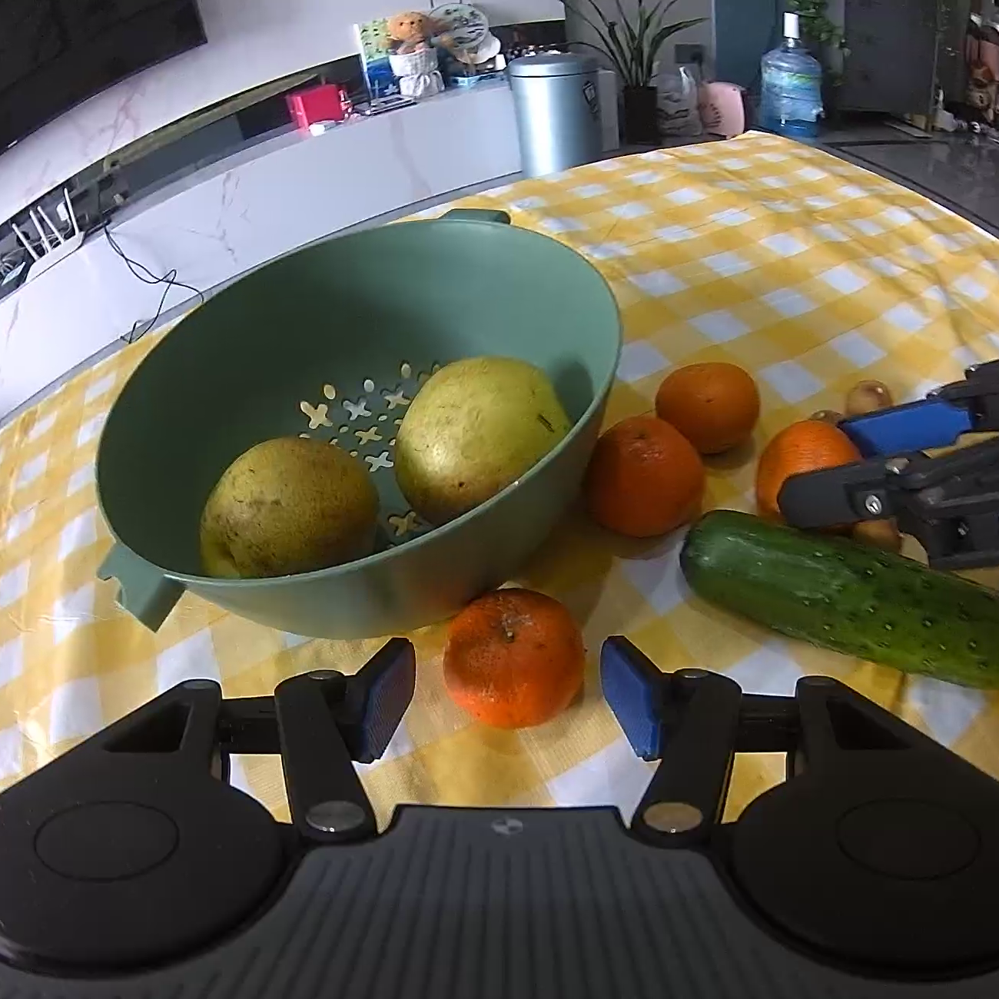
Tap the mandarin at [513, 658] on its right side, camera view. Does the mandarin at [513, 658] end up farther or closer, relative to the cucumber?
farther
If the arm must stay on the far side of the cucumber from the mandarin at [513, 658], which side of the cucumber should it be on, left or right?
right
If you could just squeeze the mandarin at [513, 658] through an opening, would the green colander bowl at [212, 370] make it through that same opening?
no
Which border of the frame, left or right, lies nearest the green colander bowl at [212, 370]?
left
To put the green colander bowl at [212, 370] at the image centre by sliding the object itself, should it move right or left?
right
